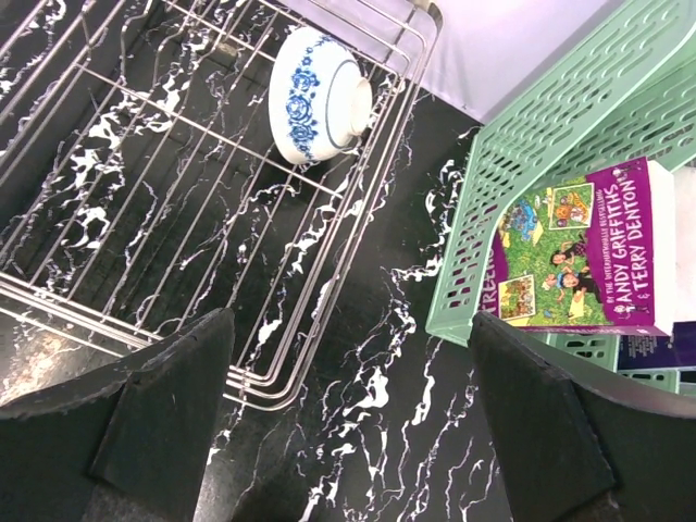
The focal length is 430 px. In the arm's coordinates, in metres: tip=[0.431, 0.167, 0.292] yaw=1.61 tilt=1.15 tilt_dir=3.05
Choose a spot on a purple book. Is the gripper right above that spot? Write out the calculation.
Purple book: pixel (576, 256)
Where the gripper would land: (270, 358)
Error right in the image: about 0.235 m
Error up in the image: about 0.078 m
Image right, in the arm's axes = (cos(yaw), sin(yaw)) = (cos(1.61), sin(1.61)) = (-0.039, 0.999)
Image up, in the arm's axes = (-sin(yaw), cos(yaw)) = (-0.999, -0.039)
Move = error right * image right + error up * image up = 0.235 * (-0.039, 0.999) + 0.078 * (-0.999, -0.039) = (-0.087, 0.232) m
Target = tip + move = (0.431, 0.167) + (-0.087, 0.232) = (0.344, 0.399) m
Distance to move = sqrt((-0.087)^2 + 0.232^2) = 0.248 m
Lined up (within 0.02 m)? 0.248 >= 0.02, so no
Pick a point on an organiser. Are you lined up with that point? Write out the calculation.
Organiser: pixel (544, 163)
Where the gripper would land: (270, 358)
Error right in the image: about 0.208 m
Error up in the image: about 0.156 m
Image right, in the arm's axes = (cos(yaw), sin(yaw)) = (cos(1.61), sin(1.61)) = (-0.039, 0.999)
Image up, in the arm's axes = (-sin(yaw), cos(yaw)) = (-0.999, -0.039)
Move = error right * image right + error up * image up = 0.208 * (-0.039, 0.999) + 0.156 * (-0.999, -0.039) = (-0.164, 0.202) m
Target = tip + move = (0.431, 0.167) + (-0.164, 0.202) = (0.267, 0.369) m
Distance to move = sqrt((-0.164)^2 + 0.202^2) = 0.260 m
Lined up (within 0.02 m)? 0.260 >= 0.02, so no
